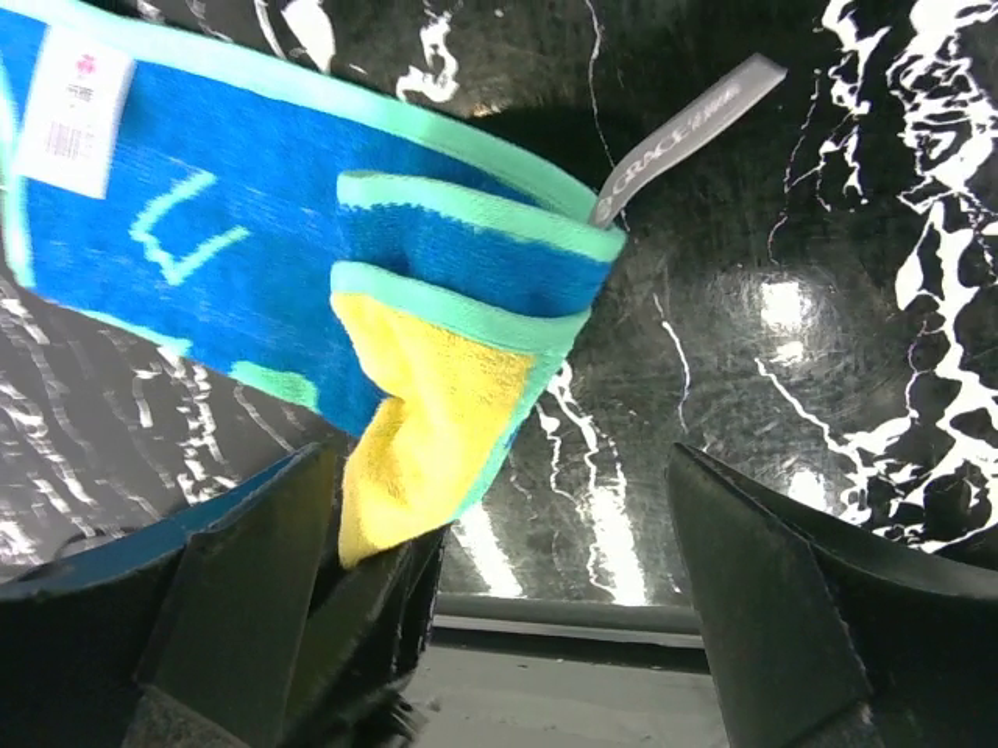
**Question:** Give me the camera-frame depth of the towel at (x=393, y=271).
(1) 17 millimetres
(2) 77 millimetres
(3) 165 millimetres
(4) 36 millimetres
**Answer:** (3)

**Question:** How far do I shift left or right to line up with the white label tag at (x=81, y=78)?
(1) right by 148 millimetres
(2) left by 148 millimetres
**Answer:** (2)

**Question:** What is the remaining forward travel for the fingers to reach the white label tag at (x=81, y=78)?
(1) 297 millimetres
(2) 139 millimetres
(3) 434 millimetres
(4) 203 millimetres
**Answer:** (2)

